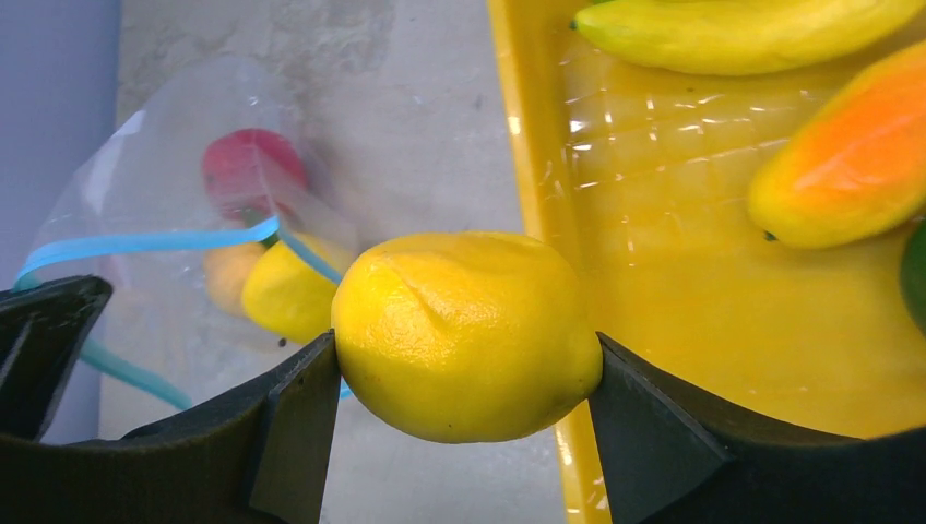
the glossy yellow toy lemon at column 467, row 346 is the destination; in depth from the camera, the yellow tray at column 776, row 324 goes closer
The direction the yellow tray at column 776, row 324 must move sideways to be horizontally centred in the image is left.
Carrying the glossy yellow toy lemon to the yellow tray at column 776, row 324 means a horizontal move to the right in the frame.
